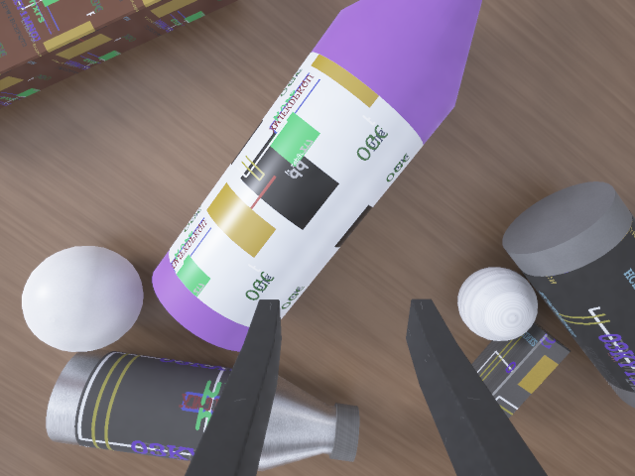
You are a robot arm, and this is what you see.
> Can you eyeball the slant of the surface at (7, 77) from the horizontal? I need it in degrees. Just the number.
89
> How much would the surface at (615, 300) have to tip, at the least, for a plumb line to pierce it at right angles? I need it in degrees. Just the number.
18
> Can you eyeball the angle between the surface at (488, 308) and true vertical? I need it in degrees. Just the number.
55
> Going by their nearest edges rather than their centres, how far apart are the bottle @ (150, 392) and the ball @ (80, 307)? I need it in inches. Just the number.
0.3
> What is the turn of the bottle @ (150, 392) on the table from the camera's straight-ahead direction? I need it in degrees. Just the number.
86
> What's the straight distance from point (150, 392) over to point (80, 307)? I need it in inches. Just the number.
2.3
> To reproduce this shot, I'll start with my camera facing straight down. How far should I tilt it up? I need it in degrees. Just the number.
13
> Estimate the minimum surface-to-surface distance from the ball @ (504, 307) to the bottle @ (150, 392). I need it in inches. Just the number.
3.1
